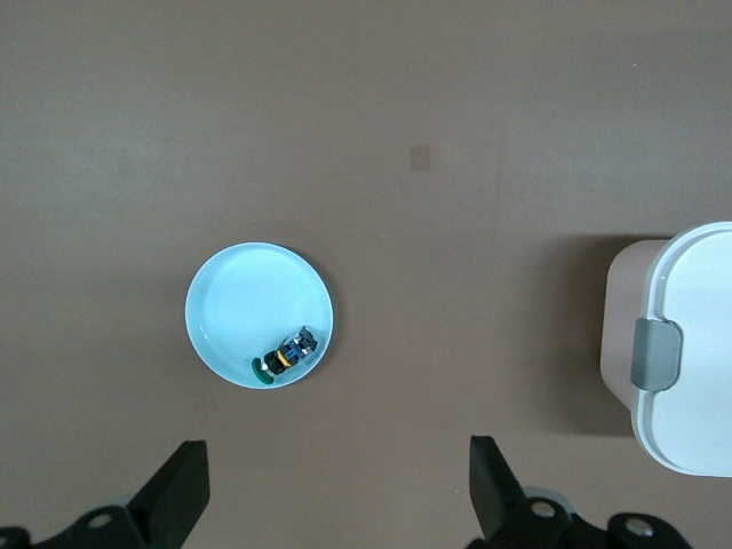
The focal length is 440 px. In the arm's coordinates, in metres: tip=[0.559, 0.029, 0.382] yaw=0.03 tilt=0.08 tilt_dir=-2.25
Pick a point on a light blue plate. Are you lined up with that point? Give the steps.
Light blue plate: pixel (246, 302)
Spot straight below the gripper: (378, 281)
Offset right in the picture ≈ -0.167 m
Offset up in the picture ≈ -0.023 m
Picture right, in the arm's axes = (cos(yaw), sin(yaw)) = (cos(0.03), sin(0.03)) = (1.000, 0.030)
Picture up, in the arm's axes = (-sin(yaw), cos(yaw)) = (-0.030, 1.000)
Move = offset right × picture right + offset up × picture up = -0.167 × (1.000, 0.030) + (-0.023) × (-0.030, 1.000) = (-0.166, -0.028) m
New position = tip + move = (0.559, 0.029) + (-0.166, -0.028) = (0.393, 0.001) m
Length of the move = √((-0.166)² + (-0.028)²) = 0.168 m
Lined up (within 0.02 m)? 0.168 ≥ 0.02, so no
